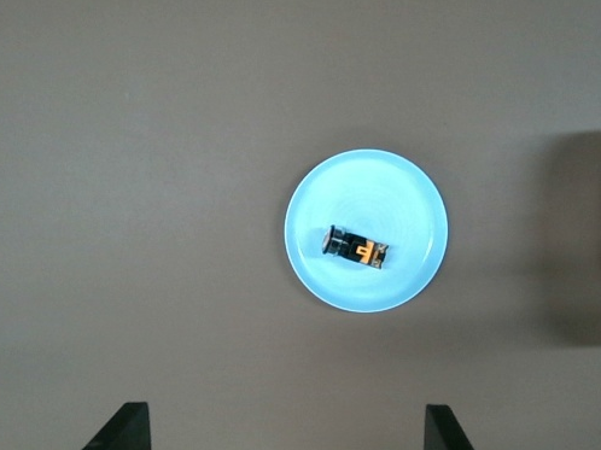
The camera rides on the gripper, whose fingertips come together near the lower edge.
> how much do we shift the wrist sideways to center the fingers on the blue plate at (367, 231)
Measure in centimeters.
right: 6.9
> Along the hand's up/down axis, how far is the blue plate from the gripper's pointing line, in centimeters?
up: 5.5
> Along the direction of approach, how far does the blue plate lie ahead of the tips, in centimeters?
39.1
